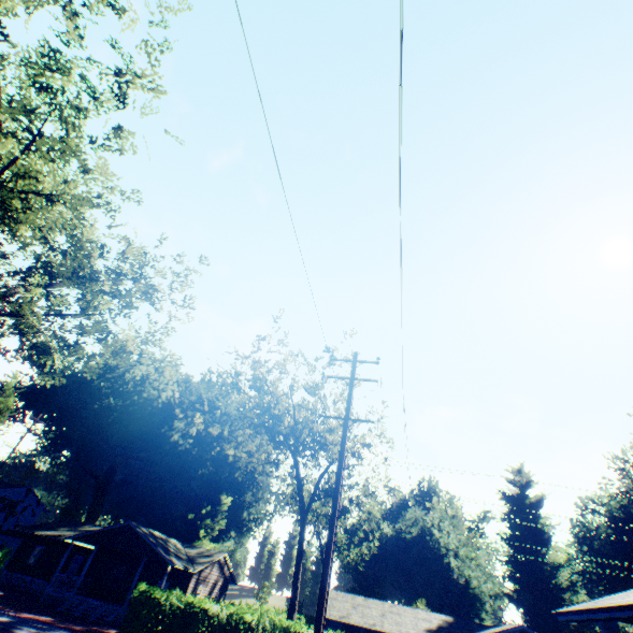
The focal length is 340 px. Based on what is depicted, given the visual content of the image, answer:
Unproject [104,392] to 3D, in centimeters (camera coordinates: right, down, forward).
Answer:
(-3379, 1225, 5498)

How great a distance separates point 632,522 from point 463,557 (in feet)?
97.8

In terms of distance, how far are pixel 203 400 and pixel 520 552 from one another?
2082 inches

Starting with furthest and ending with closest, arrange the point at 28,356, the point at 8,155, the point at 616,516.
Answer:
the point at 616,516, the point at 8,155, the point at 28,356

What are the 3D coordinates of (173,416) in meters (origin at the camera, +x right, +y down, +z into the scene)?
(-22.79, 15.99, 54.85)

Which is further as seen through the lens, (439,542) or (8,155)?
(439,542)

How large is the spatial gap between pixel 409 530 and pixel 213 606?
162 ft

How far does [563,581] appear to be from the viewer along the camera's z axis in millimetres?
40798

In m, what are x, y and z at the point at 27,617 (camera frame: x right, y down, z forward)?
(-18.49, 19.26, 22.10)

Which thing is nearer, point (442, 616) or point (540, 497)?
point (442, 616)

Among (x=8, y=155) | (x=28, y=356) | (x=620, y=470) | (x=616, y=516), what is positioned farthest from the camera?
(x=620, y=470)

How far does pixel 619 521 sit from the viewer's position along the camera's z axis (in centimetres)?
3669

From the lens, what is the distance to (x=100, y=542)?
3103cm

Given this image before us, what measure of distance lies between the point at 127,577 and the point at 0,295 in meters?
33.2

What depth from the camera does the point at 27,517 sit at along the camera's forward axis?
54.6 meters

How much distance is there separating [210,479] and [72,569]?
19500mm

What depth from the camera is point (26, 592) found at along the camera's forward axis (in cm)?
3281

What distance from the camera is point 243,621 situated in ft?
67.4

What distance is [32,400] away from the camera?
57.1 metres

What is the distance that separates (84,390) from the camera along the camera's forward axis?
54551 millimetres

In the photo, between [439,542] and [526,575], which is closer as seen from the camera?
[526,575]

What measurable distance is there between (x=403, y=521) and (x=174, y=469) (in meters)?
39.4

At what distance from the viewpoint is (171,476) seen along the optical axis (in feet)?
173
